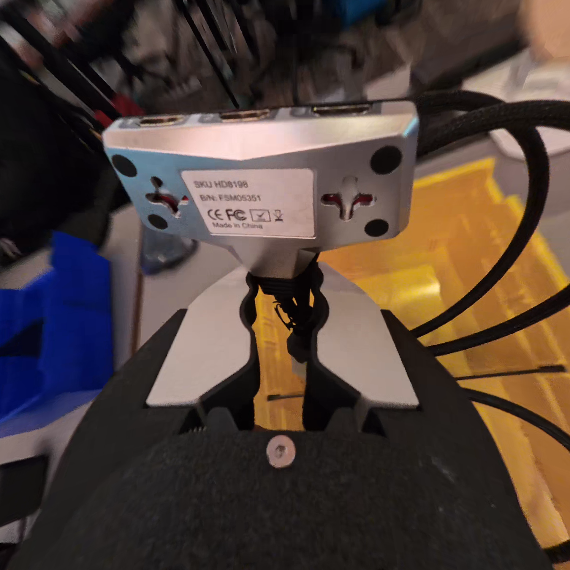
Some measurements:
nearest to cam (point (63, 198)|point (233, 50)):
point (63, 198)
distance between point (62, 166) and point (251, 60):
180 centimeters
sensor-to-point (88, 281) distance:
43 centimeters
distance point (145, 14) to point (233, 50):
182 centimeters
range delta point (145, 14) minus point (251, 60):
90 centimeters
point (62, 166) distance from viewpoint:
66 centimeters
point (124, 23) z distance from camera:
176 centimeters
